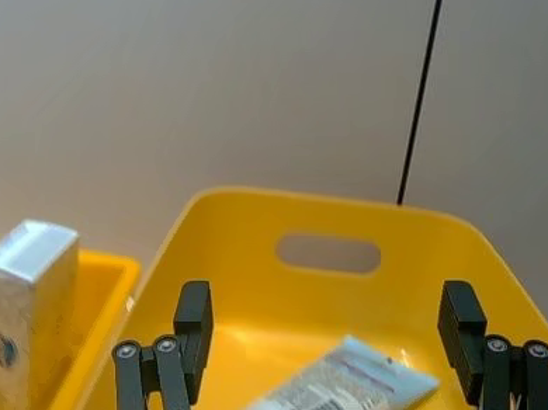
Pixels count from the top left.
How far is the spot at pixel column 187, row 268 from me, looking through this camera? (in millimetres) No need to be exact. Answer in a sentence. Measured from the camera, the spot at pixel column 187, row 268 is 362 mm away.
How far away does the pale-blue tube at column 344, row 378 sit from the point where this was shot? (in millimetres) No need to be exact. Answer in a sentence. Looking through the camera, the pale-blue tube at column 344, row 378 is about 360 mm away.
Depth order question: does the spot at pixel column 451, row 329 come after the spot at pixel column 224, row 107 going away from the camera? no
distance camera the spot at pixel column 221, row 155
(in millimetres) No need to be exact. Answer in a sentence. The z-distance from the camera to the spot at pixel column 221, row 155 is 421 mm.
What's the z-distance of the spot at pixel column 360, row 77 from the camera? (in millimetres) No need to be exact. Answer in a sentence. From the viewpoint of this photo, the spot at pixel column 360, row 77 is 392 mm away.
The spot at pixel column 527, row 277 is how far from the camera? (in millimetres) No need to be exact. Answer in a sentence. The estimated depth of the spot at pixel column 527, row 277 from the camera is 442 mm.
